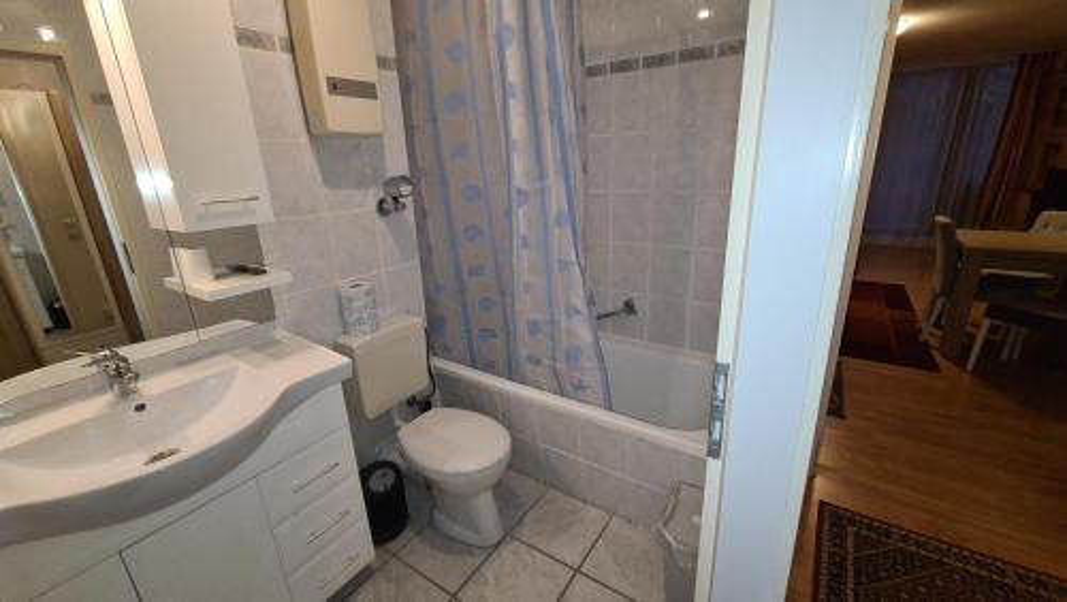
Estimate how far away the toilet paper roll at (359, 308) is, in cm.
163.6
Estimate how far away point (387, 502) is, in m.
1.684
